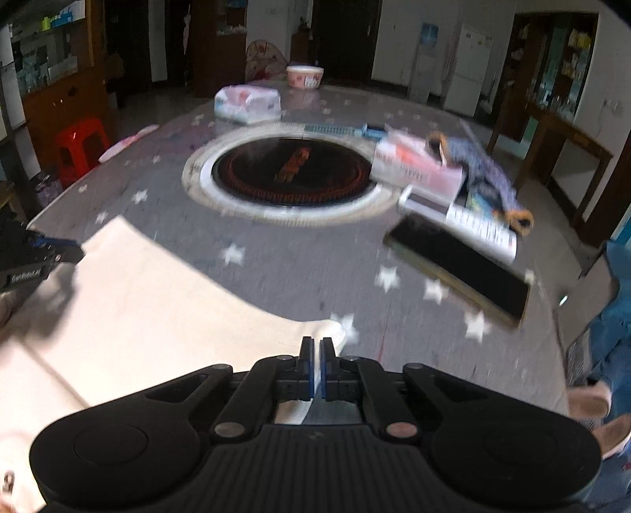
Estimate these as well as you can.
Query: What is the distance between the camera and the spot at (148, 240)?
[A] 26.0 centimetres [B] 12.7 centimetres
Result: [A] 26.0 centimetres
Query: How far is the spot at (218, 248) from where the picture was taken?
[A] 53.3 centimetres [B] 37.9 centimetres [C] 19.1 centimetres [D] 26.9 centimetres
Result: [D] 26.9 centimetres
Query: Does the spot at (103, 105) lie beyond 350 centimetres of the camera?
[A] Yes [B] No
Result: [B] No
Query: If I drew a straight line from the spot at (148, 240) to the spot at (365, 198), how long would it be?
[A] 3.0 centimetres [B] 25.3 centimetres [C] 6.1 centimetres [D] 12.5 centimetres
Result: [B] 25.3 centimetres
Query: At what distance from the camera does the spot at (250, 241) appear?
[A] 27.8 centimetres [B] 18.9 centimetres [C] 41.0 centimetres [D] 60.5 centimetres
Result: [A] 27.8 centimetres
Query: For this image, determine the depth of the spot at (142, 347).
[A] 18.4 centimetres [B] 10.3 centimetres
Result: [A] 18.4 centimetres
